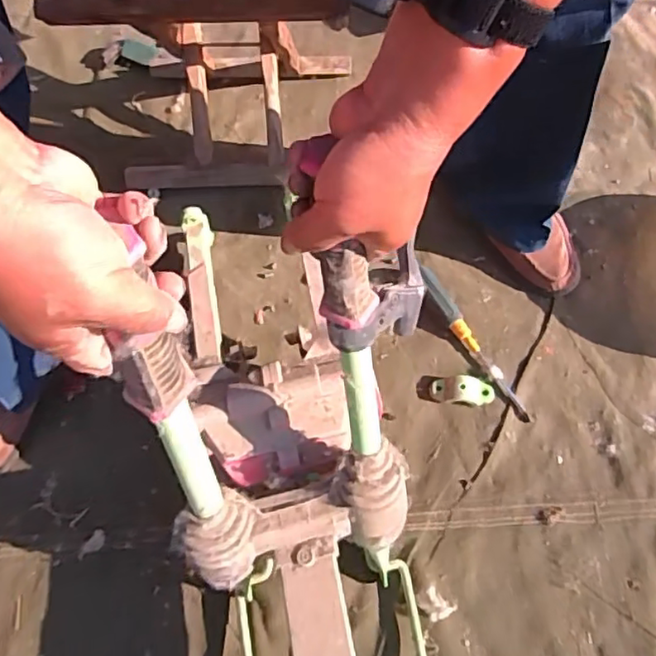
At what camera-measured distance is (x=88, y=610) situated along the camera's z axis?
25.16 inches

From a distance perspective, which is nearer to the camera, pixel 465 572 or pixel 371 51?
pixel 465 572

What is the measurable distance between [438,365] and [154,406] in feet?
1.385

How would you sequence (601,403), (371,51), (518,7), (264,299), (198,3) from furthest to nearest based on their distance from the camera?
(371,51) → (264,299) → (601,403) → (198,3) → (518,7)

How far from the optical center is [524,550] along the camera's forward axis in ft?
2.065

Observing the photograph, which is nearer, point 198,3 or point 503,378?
point 198,3

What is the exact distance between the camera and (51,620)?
0.637m

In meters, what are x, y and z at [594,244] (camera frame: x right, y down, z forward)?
(0.370, -0.119, 0.792)

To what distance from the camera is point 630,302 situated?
75.4 cm

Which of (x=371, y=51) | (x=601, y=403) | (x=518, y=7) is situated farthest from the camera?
(x=371, y=51)

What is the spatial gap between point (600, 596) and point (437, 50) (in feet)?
1.796

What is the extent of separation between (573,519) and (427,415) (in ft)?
0.600

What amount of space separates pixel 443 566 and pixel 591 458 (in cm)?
19.9

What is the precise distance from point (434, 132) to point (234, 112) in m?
0.681

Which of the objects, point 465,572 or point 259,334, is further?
point 259,334

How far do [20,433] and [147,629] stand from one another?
0.802ft

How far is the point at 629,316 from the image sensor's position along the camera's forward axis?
2.439 ft

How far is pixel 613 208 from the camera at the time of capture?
0.822 meters

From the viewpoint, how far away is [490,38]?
10.88 inches

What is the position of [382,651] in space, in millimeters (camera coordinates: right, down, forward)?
(56, 286, 602)

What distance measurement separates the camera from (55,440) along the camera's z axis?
2.329 feet

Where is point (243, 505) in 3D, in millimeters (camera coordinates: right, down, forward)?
(-60, 129, 497)

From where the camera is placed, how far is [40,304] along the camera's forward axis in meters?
0.272
